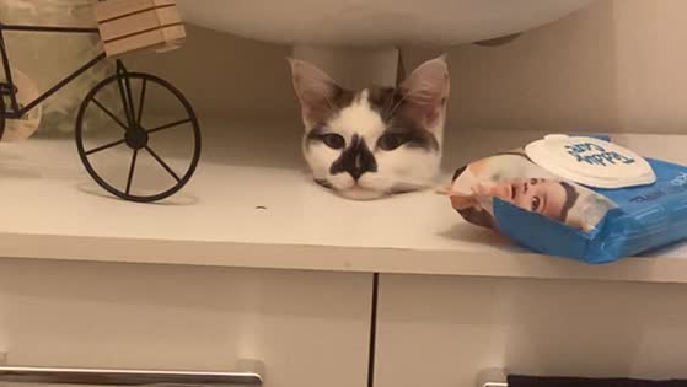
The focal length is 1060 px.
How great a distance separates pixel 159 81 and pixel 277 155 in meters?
0.21

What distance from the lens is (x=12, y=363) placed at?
0.85 meters

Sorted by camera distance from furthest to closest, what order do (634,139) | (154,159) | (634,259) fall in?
1. (634,139)
2. (154,159)
3. (634,259)

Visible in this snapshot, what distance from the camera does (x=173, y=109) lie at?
119 cm

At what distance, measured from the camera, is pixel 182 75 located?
4.07ft

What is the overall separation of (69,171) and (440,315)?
370 millimetres

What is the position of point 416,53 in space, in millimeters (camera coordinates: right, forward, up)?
(82, 1207, 159)

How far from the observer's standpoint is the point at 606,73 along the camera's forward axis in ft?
4.09

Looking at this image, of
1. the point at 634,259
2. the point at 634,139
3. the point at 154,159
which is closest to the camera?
the point at 634,259

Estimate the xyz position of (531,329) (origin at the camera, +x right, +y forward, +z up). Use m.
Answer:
(0.15, 0.83, -0.11)

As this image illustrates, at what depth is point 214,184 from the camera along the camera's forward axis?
0.94 m

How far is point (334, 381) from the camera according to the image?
0.84m

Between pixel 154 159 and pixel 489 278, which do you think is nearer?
pixel 489 278

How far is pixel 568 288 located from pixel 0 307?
0.44 metres

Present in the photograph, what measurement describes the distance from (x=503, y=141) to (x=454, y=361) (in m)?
0.38

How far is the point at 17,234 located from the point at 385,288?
280 mm

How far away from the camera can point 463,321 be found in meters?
0.83

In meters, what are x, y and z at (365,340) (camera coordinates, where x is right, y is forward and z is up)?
(0.02, 0.83, -0.12)

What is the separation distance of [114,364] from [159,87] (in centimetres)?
38

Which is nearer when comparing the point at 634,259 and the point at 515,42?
the point at 634,259

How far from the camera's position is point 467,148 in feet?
3.68

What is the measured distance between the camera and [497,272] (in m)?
0.80
